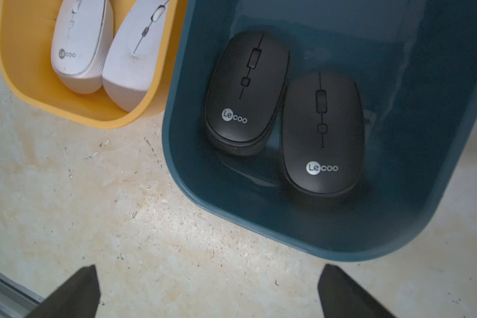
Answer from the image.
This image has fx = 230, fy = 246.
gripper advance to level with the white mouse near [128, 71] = 0.146 m
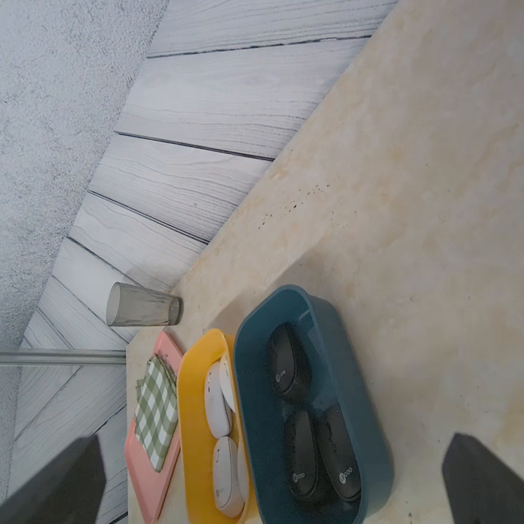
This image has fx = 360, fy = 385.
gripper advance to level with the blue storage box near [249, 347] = 0.322 m
